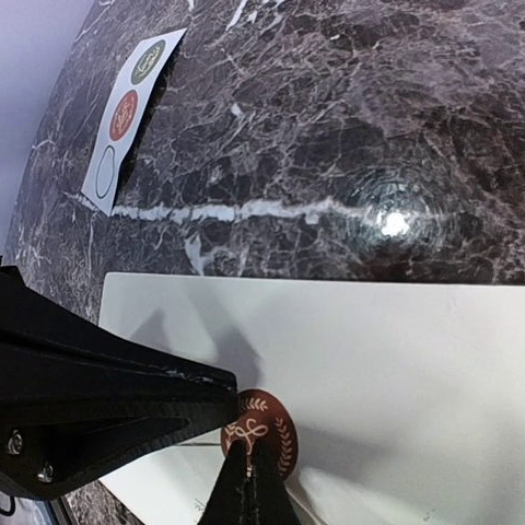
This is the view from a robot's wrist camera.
Q: Is the envelope @ 455,362 at a distance of less than 9 centimetres from the tips of the gripper fingers?
A: yes
Q: Is the round sticker @ 260,432 at a distance of less than 2 centimetres from the tips of the gripper fingers?
A: yes
